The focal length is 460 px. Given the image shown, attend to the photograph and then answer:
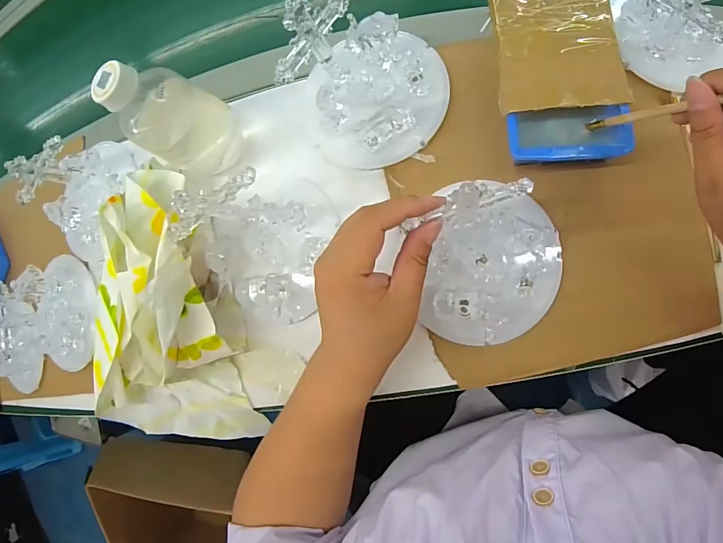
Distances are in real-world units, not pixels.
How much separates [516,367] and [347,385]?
0.147 meters

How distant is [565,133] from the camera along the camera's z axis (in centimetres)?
31.9

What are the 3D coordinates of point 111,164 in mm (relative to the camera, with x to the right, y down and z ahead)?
(-283, -114, 439)

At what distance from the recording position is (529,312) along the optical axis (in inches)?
13.40

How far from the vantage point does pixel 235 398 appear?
0.399m

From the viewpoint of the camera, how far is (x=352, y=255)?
26.6cm

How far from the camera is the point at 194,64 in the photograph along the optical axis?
0.448m

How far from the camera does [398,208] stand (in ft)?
0.853

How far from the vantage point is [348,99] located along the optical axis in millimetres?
377

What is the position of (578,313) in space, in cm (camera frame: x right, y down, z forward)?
(17.4, 3.4, 33.8)

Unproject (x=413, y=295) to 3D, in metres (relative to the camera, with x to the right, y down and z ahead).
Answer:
(0.032, 0.015, 0.281)

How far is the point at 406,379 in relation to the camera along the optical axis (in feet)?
1.213

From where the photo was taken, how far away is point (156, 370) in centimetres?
33.9
